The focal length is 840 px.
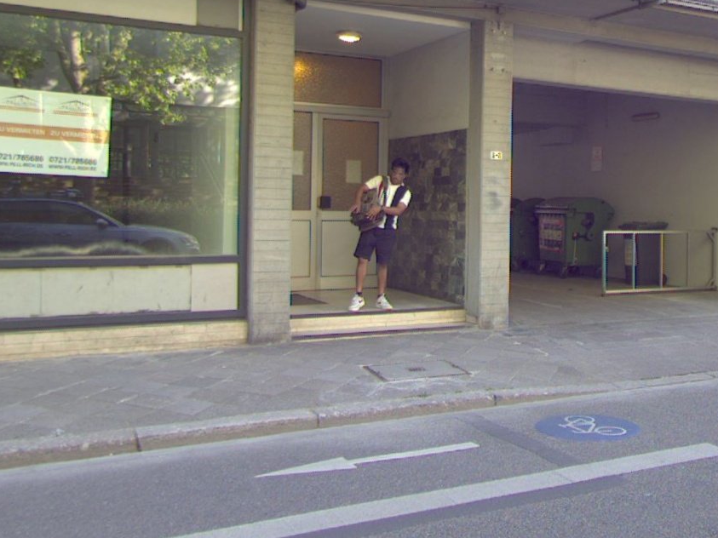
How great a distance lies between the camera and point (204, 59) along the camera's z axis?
939 centimetres

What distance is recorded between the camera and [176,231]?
1137 centimetres

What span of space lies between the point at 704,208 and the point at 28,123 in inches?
394

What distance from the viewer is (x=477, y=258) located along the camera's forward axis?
370 inches

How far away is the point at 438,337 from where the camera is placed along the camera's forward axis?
8609 millimetres

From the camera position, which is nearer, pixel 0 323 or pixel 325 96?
pixel 0 323

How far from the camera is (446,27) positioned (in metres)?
9.74

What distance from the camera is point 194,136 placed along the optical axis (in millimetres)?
9953

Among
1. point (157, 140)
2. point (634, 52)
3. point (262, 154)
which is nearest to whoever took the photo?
point (262, 154)

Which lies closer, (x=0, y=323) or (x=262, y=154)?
(x=0, y=323)

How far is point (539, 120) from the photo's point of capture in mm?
16649

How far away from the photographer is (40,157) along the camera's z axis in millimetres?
7726

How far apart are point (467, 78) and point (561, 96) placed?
22.9 ft

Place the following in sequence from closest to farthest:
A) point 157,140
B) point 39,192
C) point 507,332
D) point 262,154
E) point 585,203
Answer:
point 262,154 < point 507,332 < point 157,140 < point 585,203 < point 39,192

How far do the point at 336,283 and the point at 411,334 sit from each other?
2806 mm

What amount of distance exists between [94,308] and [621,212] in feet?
33.2

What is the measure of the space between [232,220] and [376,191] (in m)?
1.69

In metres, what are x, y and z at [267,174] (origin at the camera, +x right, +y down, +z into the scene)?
(-0.88, -0.90, 8.37)

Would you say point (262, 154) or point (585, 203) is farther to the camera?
point (585, 203)

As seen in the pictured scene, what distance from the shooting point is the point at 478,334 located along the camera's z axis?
29.0 ft

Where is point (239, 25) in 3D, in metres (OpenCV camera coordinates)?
(-1.14, -2.28, 8.23)

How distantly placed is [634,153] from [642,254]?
1.94m

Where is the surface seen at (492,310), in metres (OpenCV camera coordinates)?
(1.52, 0.45, 9.48)
